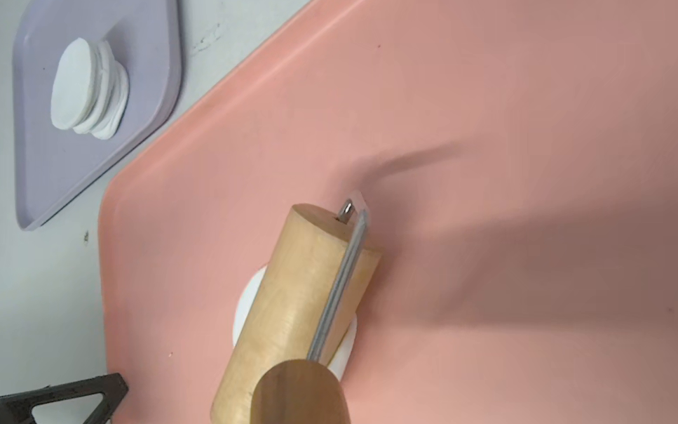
Operator: Distance from the surface at x=484, y=401 to the surface at x=154, y=239? Reply in plain English.
Robot: 0.237 m
Operator: Has the surface at x=372, y=333 got more than 0.44 m of space between it and the camera? (Y/N)
Robot: N.
Operator: From where this photo was taken, how far away is the surface at x=154, y=239? Reply in plain English.
Robot: Depth: 0.317 m.
Operator: quick q: the surface at x=148, y=196 farther from cam than the surface at x=336, y=60? (Y/N)
Robot: Y.
Operator: Which is at a greater distance from the camera, the surface at x=233, y=39 or the surface at x=664, y=53? Reply in plain English.
Robot: I'd go with the surface at x=233, y=39.
Operator: The surface at x=484, y=401 — depth? Reply in plain English.
Robot: Roughly 0.173 m.
Operator: Q: distance between the surface at x=233, y=39 and the surface at x=336, y=60? Reply in plain English.
Robot: roughly 0.088 m
Operator: How far do you reckon the surface at x=664, y=53 is from the surface at x=372, y=333? Reply in plain English.
Robot: The distance is about 0.130 m.
